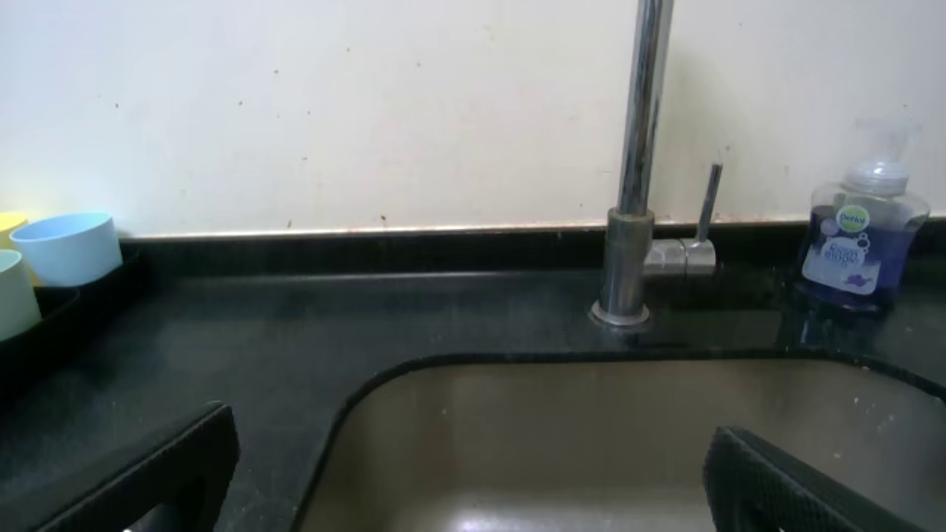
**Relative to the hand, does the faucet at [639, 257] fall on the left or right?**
For alignment with the faucet at [639, 257], the direction of travel is right.

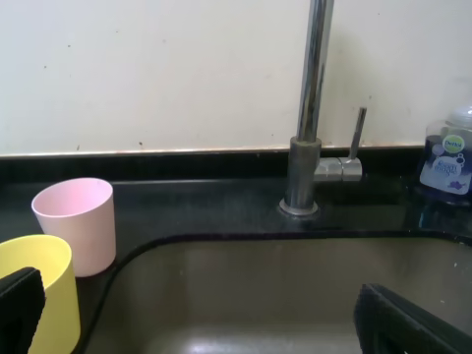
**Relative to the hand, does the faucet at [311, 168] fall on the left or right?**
For alignment with the faucet at [311, 168], the direction of travel is right.

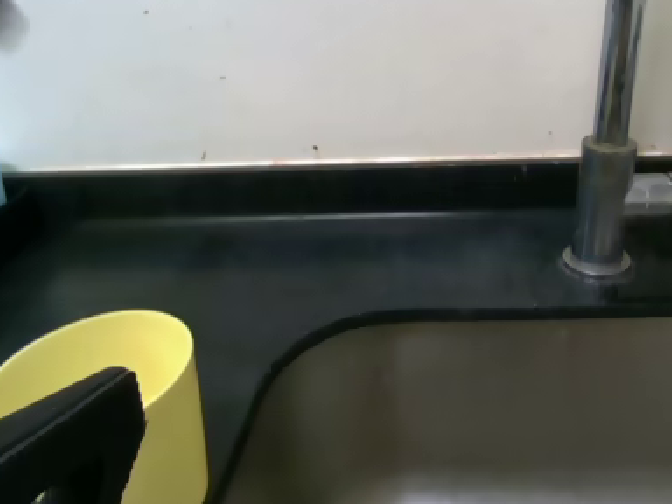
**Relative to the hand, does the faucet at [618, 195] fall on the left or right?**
For alignment with the faucet at [618, 195], the direction of travel is right.

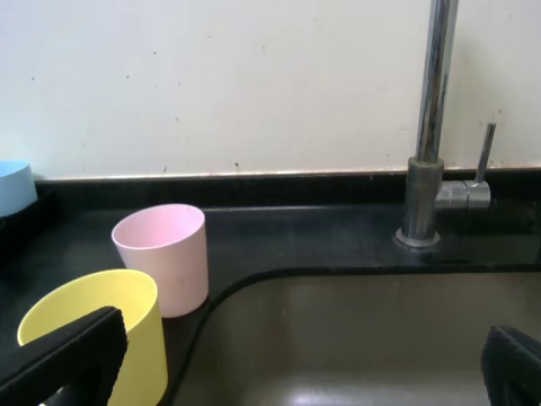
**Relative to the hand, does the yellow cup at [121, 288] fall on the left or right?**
For alignment with the yellow cup at [121, 288], the direction of travel is left.

